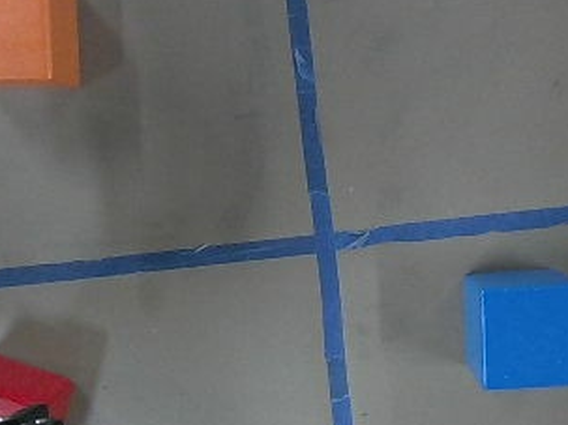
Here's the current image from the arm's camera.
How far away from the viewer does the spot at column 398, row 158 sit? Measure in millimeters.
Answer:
448 millimeters
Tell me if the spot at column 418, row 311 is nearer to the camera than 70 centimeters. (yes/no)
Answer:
yes
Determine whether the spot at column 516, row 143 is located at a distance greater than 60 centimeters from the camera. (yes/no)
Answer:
no
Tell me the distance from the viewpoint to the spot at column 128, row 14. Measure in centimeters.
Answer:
44.8 centimeters
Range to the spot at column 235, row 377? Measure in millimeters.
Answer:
460 millimeters
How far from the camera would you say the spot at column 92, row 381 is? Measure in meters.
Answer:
0.463 meters
